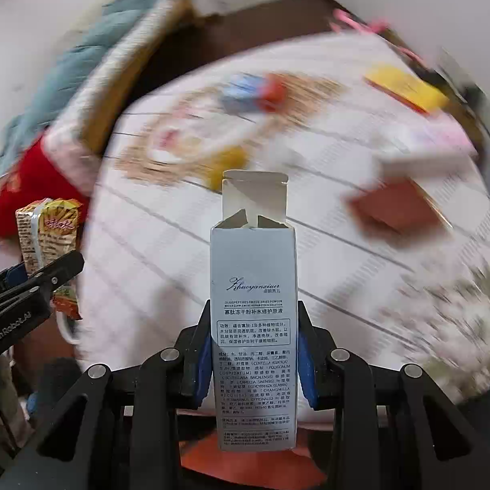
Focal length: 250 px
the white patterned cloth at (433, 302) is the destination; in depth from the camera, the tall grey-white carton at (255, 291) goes farther
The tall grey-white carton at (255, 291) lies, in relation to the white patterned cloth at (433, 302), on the left side of it in the image.
